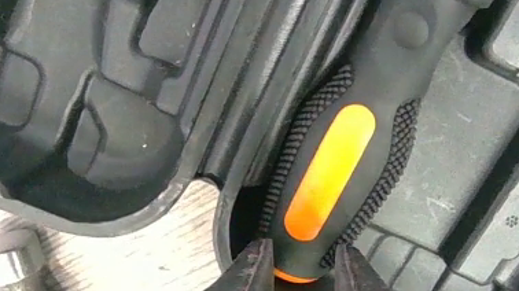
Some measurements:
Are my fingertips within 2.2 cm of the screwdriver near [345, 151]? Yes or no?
no
